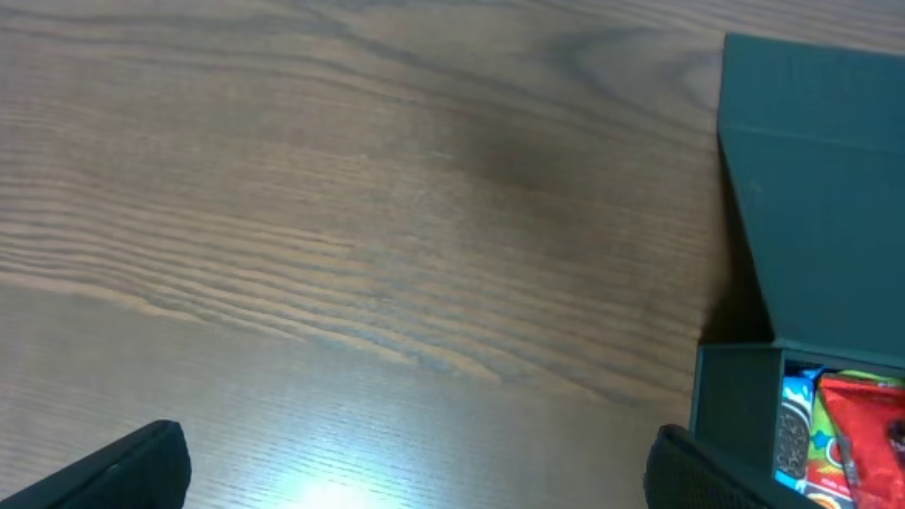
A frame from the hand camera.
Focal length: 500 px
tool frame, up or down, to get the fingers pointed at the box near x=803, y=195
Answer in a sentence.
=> Move the gripper down.
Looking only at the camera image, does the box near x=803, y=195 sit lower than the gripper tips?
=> No.
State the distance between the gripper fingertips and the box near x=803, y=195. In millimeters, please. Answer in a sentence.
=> It measures 367 mm.
